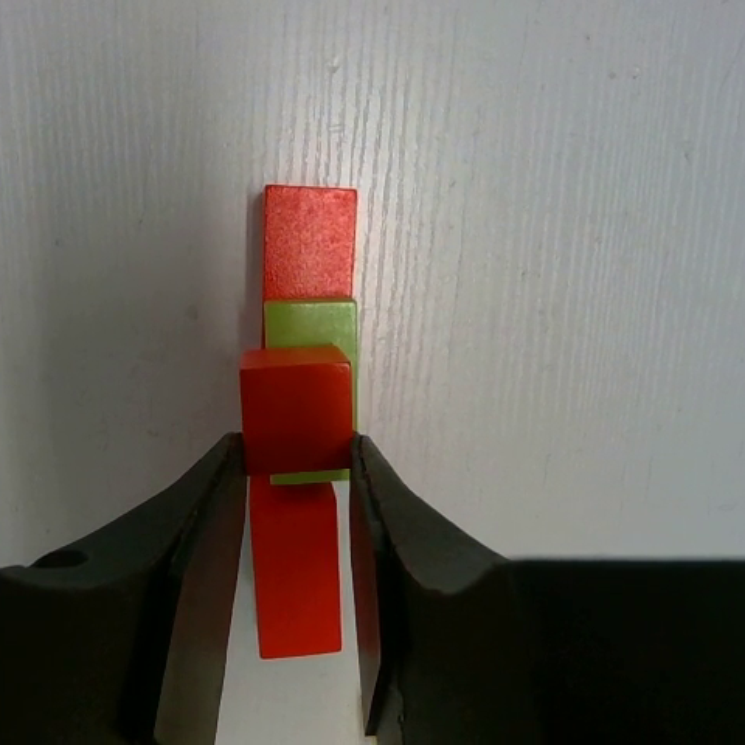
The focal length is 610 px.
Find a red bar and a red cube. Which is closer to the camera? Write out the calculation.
Red bar: at (291, 519), depth ≈ 16.7 cm
Red cube: at (298, 387), depth ≈ 13.6 cm
Compare the depths: 13.6 < 16.7
Closer to the camera: red cube
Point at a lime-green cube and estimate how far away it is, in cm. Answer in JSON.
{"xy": [295, 322], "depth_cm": 15.7}
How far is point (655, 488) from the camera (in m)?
0.224
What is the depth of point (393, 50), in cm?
17.9
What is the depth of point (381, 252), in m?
0.192
